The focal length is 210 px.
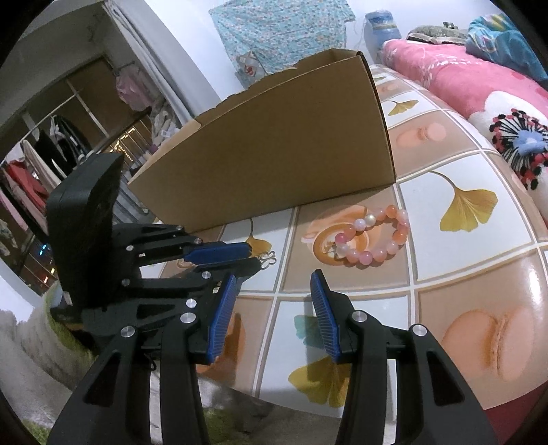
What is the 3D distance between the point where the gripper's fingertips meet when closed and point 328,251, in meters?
0.053

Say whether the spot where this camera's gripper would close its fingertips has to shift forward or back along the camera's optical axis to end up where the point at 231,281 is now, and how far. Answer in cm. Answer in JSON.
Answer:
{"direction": "back", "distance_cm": 2.3}

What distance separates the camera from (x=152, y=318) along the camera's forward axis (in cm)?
9.7

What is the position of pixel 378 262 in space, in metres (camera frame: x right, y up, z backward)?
(0.072, -0.024, -0.127)

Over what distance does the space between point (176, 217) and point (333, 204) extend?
7.76 inches

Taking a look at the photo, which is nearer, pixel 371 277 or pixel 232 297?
pixel 232 297

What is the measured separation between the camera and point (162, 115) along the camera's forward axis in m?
1.709

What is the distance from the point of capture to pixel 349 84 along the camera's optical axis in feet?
0.350

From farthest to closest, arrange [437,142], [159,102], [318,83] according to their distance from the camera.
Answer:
[159,102], [437,142], [318,83]

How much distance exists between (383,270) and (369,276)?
0.034 feet

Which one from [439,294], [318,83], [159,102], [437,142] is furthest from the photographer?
[159,102]

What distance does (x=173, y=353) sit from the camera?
0.180 feet

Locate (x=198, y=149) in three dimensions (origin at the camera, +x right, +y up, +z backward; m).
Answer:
(-0.064, 0.067, -0.168)

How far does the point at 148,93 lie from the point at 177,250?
103.64 inches

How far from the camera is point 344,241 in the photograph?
14.7cm

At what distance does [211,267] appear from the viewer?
0.509 feet

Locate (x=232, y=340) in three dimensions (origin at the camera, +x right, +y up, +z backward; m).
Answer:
(-0.031, -0.088, -0.144)

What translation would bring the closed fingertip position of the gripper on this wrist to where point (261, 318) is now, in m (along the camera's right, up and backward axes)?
(-0.009, -0.032, -0.017)

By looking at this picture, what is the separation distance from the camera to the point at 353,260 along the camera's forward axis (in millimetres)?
135

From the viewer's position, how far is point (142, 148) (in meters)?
2.217

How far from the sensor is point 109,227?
113 millimetres

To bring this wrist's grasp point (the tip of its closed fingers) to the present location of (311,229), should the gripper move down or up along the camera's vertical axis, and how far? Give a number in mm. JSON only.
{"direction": "up", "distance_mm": 34}

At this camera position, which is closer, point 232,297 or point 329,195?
point 232,297

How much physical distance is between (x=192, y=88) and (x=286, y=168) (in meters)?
1.911

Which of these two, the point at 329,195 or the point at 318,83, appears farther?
the point at 329,195

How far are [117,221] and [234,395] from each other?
8.513ft

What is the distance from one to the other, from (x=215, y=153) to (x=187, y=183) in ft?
0.187
